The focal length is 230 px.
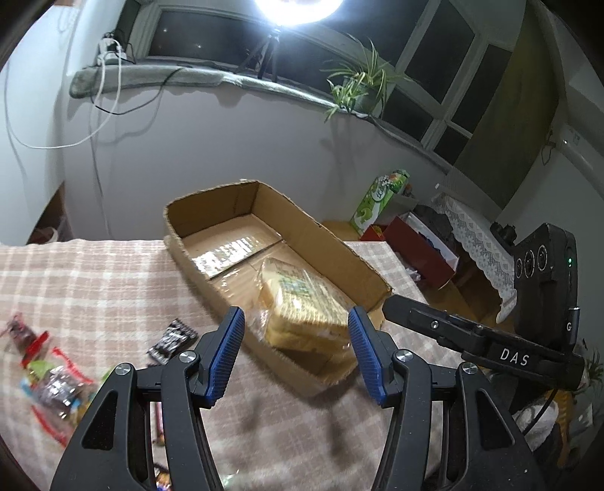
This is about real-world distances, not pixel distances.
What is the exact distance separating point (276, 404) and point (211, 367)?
6.08 inches

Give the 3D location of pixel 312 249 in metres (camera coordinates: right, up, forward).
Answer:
(0.021, 0.002, 0.325)

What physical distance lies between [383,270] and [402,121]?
169.2cm

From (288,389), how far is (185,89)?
625 millimetres

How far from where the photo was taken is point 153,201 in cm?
58.9

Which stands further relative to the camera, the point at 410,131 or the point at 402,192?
the point at 410,131

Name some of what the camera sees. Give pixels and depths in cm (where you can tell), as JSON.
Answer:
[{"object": "cardboard box", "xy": [287, 242], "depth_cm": 34.7}, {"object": "checked tablecloth", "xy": [94, 280]}]

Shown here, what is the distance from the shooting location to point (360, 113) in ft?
2.051

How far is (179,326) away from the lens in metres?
0.198

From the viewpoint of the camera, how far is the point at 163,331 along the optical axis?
193 mm

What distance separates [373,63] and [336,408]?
86.0 cm

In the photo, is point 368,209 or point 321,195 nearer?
point 321,195

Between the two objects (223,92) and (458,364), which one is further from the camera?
(223,92)

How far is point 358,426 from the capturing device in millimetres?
185

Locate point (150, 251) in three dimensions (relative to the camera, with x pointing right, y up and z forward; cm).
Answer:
(-18.5, 0.0, 24.9)

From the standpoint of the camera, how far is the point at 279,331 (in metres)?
0.165

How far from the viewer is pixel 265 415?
0.568 feet

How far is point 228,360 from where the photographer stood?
0.085 metres
